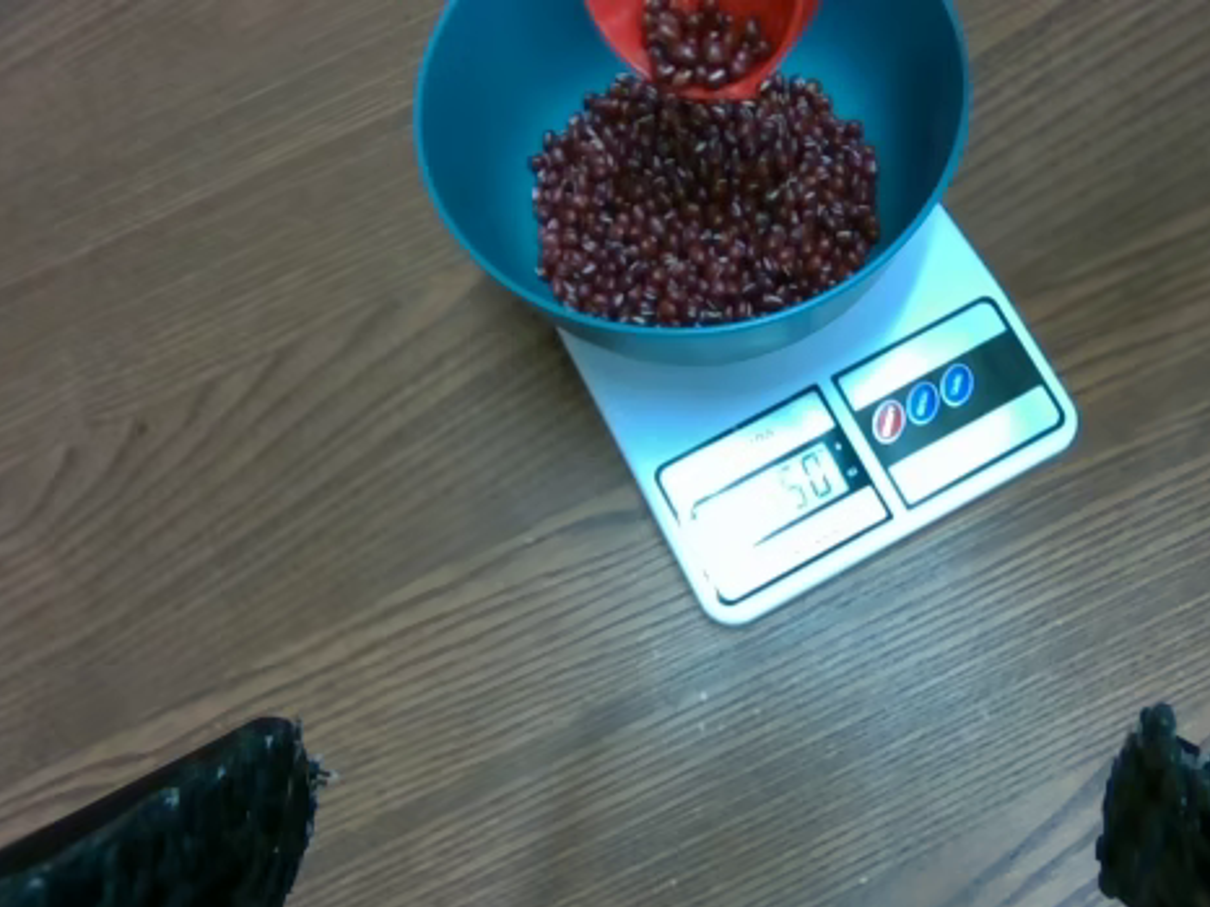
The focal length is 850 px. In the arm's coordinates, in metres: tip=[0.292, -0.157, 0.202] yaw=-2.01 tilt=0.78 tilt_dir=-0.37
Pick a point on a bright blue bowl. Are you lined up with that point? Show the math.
Bright blue bowl: pixel (520, 55)
Going straight down, the gripper lands at: (756, 754)
Error right in the image ≈ -0.079 m
Error up in the image ≈ 0.230 m
Image right, in the arm's axes = (cos(yaw), sin(yaw)) = (cos(-2.01), sin(-2.01)) = (-0.425, -0.905)
Image up, in the arm's axes = (-sin(yaw), cos(yaw)) = (0.905, -0.425)
Move = error right × image right + error up × image up = -0.079 × (-0.425, -0.905) + 0.230 × (0.905, -0.425) = (0.242, -0.026) m
New position = tip + move = (0.292, -0.157) + (0.242, -0.026) = (0.534, -0.183) m
Length of the move = √(0.242² + (-0.026)²) = 0.243 m
Lined up (within 0.02 m)? 0.243 ≥ 0.02, so no
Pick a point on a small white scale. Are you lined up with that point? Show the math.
Small white scale: pixel (803, 450)
Going straight down, the gripper lands at: (756, 754)
Error right in the image ≈ 0.017 m
Error up in the image ≈ 0.104 m
Image right, in the arm's axes = (cos(yaw), sin(yaw)) = (cos(-2.01), sin(-2.01)) = (-0.425, -0.905)
Image up, in the arm's axes = (-sin(yaw), cos(yaw)) = (0.905, -0.425)
Move = error right × image right + error up × image up = 0.017 × (-0.425, -0.905) + 0.104 × (0.905, -0.425) = (0.087, -0.060) m
New position = tip + move = (0.292, -0.157) + (0.087, -0.060) = (0.379, -0.217) m
Length of the move = √(0.087² + (-0.060)²) = 0.106 m
Lined up (within 0.02 m)? 0.106 ≥ 0.02, so no
